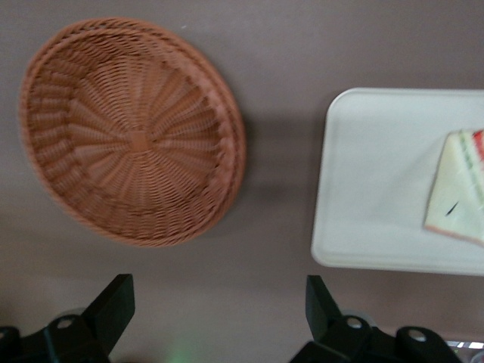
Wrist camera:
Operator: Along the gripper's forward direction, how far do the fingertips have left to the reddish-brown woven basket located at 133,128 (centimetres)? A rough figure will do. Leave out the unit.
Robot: 26
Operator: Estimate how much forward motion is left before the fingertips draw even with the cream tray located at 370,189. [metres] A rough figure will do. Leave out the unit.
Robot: 0.26
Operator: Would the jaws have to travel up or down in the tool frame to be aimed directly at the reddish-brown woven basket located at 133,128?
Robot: up
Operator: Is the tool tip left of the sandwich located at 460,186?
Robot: Yes.
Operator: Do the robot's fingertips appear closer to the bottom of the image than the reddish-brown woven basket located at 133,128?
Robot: Yes.
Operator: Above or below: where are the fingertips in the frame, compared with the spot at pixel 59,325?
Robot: Above.
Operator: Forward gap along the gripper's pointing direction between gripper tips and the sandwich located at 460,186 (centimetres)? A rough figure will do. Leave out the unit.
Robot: 24
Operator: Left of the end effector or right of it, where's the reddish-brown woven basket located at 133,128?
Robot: left
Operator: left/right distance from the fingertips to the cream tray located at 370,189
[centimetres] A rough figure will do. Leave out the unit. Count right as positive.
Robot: +19
